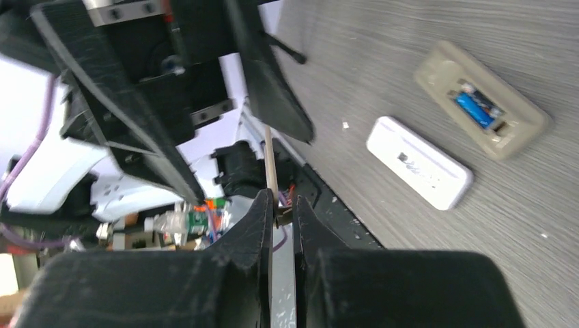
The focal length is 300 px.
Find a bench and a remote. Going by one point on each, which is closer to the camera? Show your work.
Bench: pixel (505, 212), depth ≈ 26.0 cm
Remote: pixel (438, 65), depth ≈ 29.2 cm
Comparison: 26.0 < 29.2
Closer: bench
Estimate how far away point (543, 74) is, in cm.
23.6
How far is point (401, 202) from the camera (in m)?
0.357
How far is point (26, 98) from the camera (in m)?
0.590
